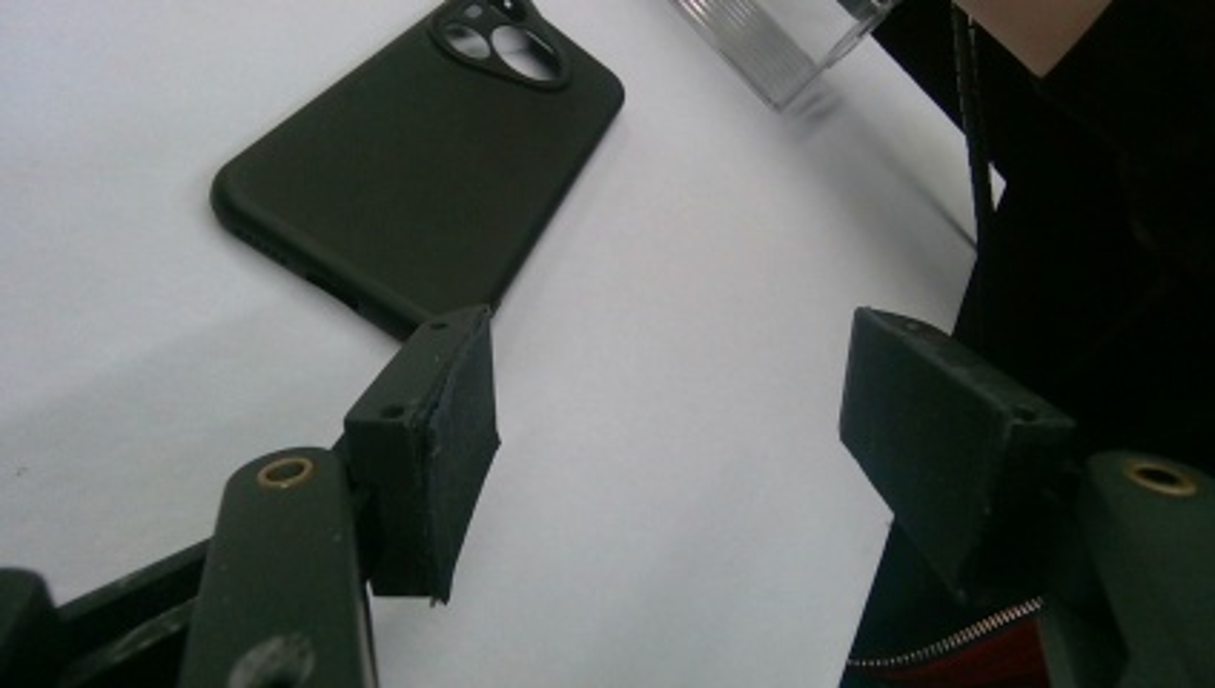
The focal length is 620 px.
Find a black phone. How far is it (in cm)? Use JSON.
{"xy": [399, 190], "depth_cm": 18.1}
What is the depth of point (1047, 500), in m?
0.070
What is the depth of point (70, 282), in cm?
13.6
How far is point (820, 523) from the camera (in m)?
0.222
